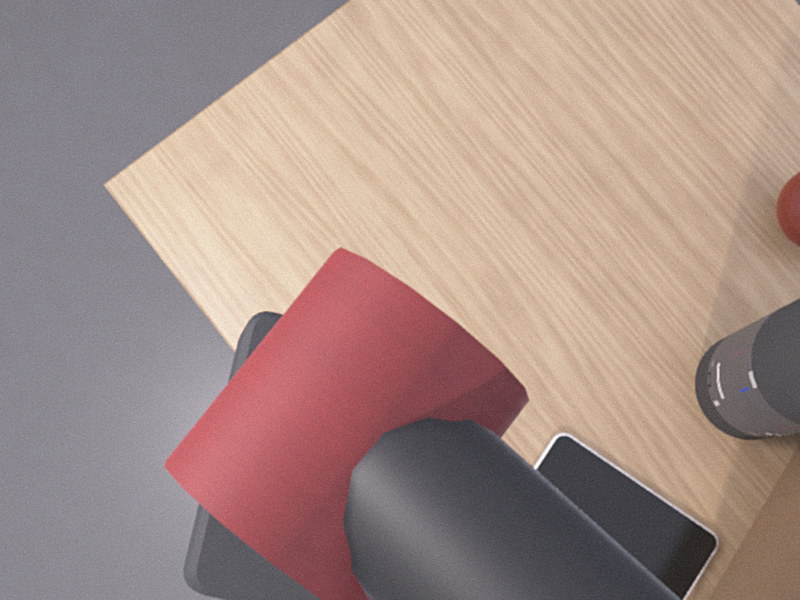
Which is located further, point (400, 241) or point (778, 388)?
point (400, 241)

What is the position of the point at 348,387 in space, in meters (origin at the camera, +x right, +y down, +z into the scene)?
(-0.014, 0.024, 0.308)

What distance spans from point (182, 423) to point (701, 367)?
2.784 ft

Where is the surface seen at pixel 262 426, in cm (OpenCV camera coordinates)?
(-3.8, 3.5, 31.0)

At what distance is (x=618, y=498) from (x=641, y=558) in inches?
1.95

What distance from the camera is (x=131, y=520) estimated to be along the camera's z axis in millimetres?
1535

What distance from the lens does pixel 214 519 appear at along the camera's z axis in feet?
1.44

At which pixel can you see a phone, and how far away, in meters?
(631, 513), 0.903 meters

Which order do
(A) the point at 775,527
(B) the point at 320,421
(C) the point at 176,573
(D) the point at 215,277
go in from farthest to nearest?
(C) the point at 176,573 > (D) the point at 215,277 > (A) the point at 775,527 > (B) the point at 320,421

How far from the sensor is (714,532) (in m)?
0.91

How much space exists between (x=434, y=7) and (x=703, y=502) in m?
0.48

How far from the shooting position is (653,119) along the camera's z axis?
0.97 m

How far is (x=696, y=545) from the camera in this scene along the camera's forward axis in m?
0.90

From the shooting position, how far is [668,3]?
3.245 feet

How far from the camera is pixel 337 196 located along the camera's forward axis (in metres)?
0.96

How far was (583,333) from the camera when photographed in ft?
3.08

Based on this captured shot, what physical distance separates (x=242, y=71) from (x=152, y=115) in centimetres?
14.5
